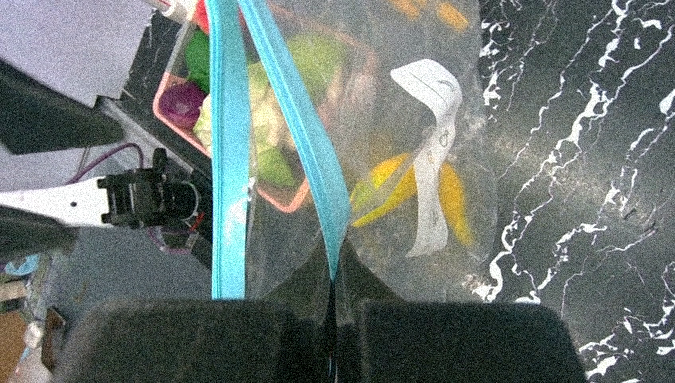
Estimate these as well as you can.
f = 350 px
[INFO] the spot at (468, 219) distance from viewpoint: 29.5 cm
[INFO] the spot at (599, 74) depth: 35.2 cm
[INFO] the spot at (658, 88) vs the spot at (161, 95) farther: The spot at (161, 95)
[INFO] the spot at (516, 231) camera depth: 38.5 cm
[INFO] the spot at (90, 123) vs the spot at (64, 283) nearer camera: The spot at (90, 123)
